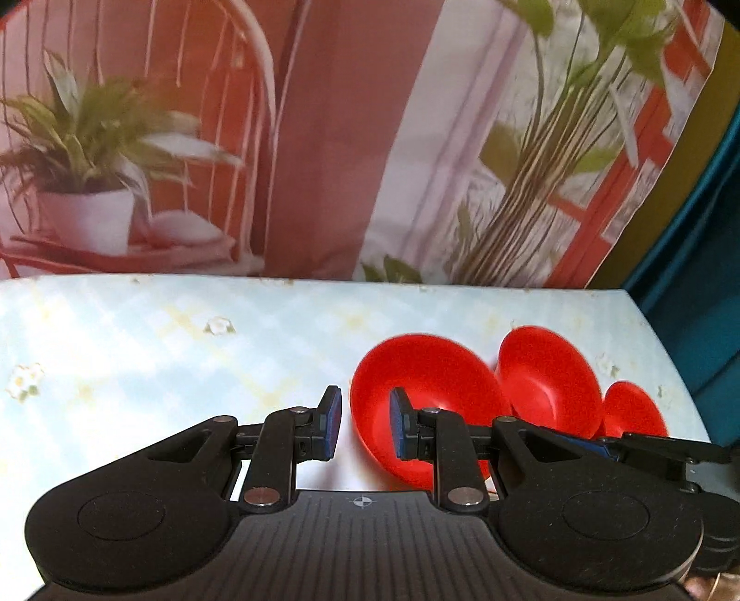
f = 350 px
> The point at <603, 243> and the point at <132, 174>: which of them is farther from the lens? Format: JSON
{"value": "point at <603, 243>"}
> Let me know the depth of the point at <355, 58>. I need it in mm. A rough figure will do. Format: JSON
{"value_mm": 232}
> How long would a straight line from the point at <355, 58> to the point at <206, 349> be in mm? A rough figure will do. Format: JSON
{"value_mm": 266}
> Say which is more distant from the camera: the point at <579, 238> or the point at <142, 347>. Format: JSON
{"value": "point at <579, 238>"}
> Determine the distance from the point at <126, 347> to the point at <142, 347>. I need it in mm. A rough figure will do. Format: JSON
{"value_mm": 15}
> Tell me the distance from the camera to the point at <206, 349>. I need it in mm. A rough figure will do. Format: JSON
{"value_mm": 251}
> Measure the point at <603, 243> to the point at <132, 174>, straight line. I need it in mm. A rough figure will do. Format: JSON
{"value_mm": 618}
